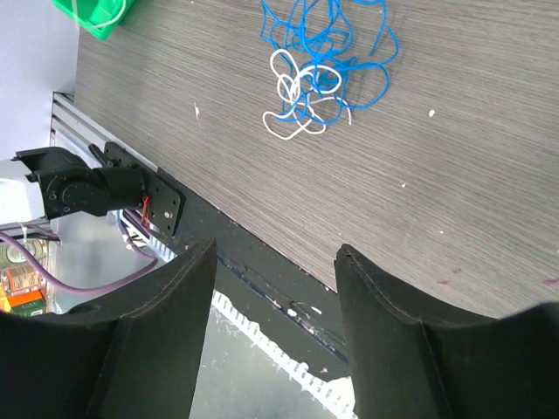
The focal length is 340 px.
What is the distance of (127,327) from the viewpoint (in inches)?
2.56

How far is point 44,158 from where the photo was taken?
1.335ft

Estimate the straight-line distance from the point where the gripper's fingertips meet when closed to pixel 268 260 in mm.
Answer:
249

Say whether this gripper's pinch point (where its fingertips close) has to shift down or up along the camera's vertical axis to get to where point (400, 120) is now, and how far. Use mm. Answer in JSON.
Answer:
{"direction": "up", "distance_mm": 92}

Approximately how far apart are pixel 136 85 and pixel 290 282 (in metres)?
0.360

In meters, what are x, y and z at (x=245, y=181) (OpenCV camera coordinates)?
(-0.041, -0.032, 0.397)

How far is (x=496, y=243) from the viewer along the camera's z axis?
0.848ft

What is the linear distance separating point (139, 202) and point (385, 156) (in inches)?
14.04

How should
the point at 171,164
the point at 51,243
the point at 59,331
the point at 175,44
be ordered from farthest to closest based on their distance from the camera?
the point at 51,243
the point at 171,164
the point at 175,44
the point at 59,331

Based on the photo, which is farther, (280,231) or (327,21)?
(280,231)

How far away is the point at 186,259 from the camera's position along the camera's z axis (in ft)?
0.394

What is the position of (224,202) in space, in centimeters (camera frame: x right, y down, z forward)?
(-6.9, -0.8, 42.3)

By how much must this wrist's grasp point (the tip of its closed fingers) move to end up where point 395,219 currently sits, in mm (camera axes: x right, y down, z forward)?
(104, -9, 152)

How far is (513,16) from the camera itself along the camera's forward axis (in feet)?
0.765

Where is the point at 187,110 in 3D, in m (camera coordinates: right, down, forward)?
(-0.120, -0.127, 0.438)

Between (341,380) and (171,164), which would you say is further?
(171,164)

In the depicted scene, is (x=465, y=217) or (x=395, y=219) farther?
(x=395, y=219)

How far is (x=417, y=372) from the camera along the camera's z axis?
63 mm

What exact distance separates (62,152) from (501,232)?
48.4 centimetres

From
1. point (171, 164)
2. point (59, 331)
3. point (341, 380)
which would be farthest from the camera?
point (171, 164)

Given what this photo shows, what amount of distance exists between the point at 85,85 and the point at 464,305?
64.2cm

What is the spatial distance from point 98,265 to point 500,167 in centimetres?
65.4

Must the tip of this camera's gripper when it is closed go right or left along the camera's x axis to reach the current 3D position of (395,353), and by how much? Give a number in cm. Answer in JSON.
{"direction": "right", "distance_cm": 2.8}

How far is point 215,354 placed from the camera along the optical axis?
473mm

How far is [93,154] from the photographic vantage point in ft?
1.826

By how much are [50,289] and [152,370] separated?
0.903 meters

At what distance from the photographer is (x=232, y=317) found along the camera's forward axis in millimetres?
442
